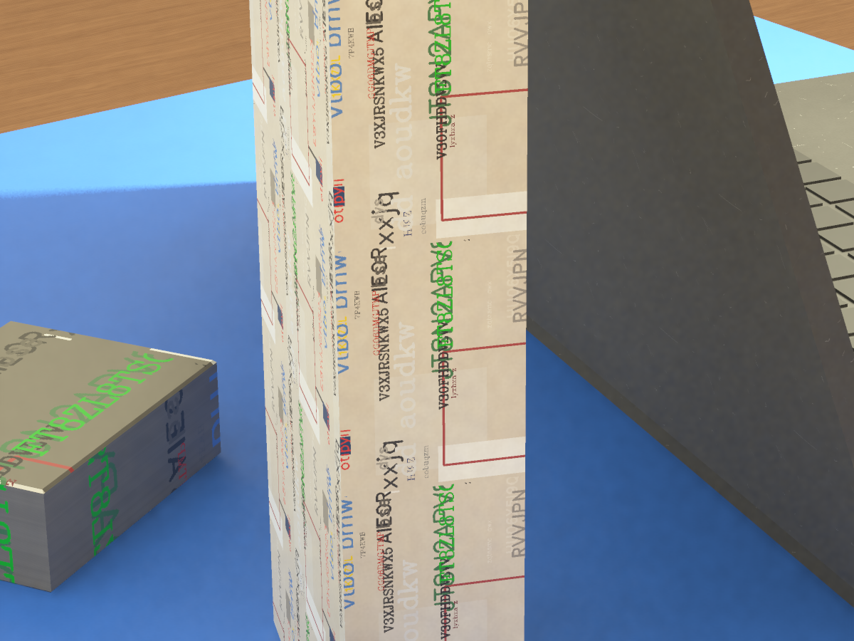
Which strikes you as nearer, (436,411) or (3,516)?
(436,411)

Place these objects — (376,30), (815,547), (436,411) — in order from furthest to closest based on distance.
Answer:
(815,547)
(436,411)
(376,30)

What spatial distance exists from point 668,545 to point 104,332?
213 mm

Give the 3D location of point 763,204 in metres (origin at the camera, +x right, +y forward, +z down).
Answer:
(0.072, 0.537, -0.025)

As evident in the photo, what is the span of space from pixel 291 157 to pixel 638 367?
194mm

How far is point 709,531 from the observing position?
65.3cm

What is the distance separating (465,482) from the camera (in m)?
0.503

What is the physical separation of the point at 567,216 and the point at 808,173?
20.9cm

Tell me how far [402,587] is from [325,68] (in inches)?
4.32

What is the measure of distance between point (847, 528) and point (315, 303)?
159 mm

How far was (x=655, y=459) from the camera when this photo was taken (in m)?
0.692

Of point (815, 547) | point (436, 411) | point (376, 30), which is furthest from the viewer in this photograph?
point (815, 547)

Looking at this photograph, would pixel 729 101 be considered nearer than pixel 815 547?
Yes

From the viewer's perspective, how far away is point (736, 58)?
51.5cm

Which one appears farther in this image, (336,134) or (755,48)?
(755,48)

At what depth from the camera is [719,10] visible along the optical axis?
1.669 feet

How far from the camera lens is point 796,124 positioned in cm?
91.1

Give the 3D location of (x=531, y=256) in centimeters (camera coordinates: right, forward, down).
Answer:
(3.0, 72.7, -1.8)

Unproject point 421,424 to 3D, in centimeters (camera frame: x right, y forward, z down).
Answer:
(-0.1, 49.5, 2.0)

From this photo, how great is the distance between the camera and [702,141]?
1.811 ft

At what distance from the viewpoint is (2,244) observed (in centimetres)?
84.3

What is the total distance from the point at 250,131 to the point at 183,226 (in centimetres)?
9.8

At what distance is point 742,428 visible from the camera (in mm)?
627
